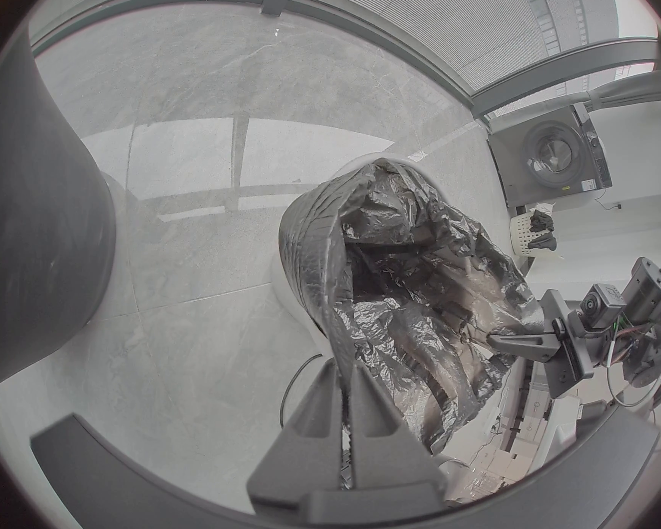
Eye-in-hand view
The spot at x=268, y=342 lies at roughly 34 centimetres from the camera.
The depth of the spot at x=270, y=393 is 33 centimetres.
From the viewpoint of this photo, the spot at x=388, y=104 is 54 centimetres away.
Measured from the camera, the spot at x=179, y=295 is 27 centimetres away.
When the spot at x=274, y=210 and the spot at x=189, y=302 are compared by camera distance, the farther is the spot at x=274, y=210.
